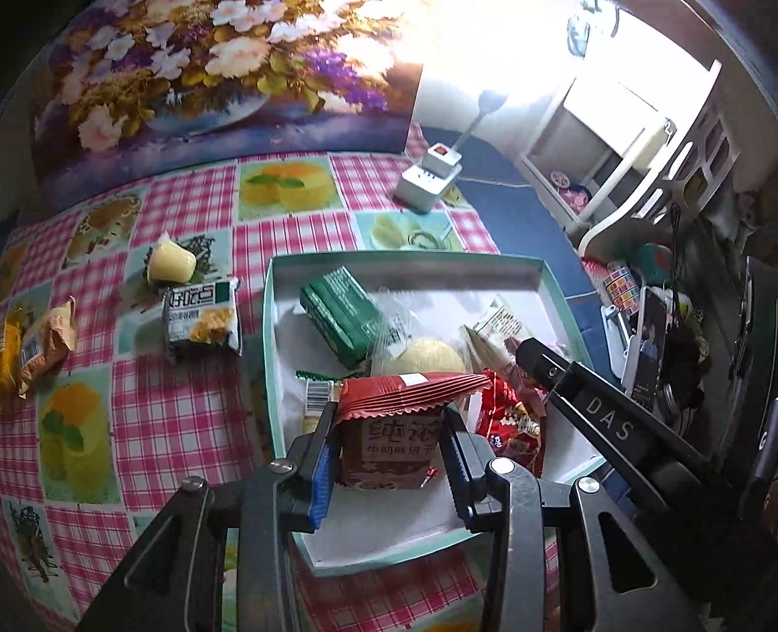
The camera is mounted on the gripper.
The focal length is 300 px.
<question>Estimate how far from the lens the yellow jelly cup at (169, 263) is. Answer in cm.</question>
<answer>19.2 centimeters</answer>
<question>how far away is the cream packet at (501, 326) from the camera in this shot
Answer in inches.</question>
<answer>9.9 inches</answer>
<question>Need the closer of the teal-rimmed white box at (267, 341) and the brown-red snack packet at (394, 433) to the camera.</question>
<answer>the brown-red snack packet</answer>
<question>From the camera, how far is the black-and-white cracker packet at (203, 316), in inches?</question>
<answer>7.2 inches</answer>
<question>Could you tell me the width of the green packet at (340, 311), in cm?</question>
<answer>4.5 centimeters</answer>
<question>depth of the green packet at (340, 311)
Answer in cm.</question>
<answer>21.1 centimeters</answer>
